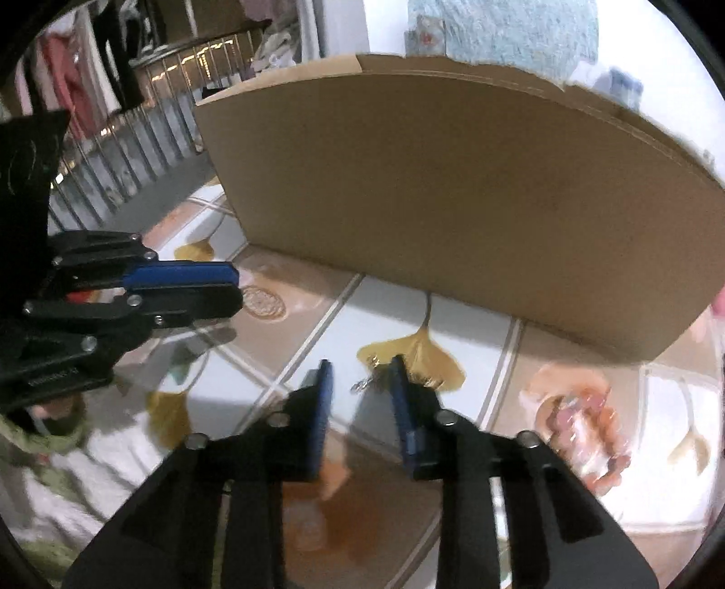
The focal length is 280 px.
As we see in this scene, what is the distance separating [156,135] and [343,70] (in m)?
2.435

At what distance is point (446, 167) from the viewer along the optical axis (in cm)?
9.2

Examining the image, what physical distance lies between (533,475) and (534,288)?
0.303 ft

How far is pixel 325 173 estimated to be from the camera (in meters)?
0.120

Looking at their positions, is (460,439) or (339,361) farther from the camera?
(339,361)

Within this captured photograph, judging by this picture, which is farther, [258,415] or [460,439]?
[258,415]

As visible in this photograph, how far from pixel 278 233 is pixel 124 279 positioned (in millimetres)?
104

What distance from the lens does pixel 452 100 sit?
69 mm

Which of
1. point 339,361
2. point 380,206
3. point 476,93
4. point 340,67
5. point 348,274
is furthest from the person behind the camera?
point 340,67

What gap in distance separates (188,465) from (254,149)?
0.463 feet

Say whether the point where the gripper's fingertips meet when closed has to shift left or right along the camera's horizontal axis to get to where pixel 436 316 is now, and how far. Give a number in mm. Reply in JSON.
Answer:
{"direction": "right", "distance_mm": 42}

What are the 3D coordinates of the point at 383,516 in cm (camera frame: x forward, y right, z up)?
(9.5, 1.0, -9.5)

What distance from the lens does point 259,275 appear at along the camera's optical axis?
0.623ft

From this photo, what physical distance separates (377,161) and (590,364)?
0.159 m

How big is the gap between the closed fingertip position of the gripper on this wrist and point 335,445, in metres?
0.036

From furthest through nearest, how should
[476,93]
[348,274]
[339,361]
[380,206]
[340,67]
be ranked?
[340,67] > [348,274] > [339,361] > [380,206] > [476,93]

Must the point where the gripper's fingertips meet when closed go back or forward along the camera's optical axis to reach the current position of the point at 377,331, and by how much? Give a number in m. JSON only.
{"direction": "forward", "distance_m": 0.023}

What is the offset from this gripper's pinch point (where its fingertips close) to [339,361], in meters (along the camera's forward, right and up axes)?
(0.015, -0.012, 0.004)

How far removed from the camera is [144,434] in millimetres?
123

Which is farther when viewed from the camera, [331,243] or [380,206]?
[331,243]

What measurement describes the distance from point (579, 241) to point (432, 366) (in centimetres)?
9.3

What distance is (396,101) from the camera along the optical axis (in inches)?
3.05

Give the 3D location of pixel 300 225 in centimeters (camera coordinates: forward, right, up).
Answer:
(16.2, -3.5, 4.5)

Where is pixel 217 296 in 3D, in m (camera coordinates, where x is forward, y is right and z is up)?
(0.115, -0.064, 0.002)

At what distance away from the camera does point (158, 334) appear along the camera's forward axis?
0.169 m

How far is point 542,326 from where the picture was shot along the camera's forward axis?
0.134m

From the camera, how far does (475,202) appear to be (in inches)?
3.87
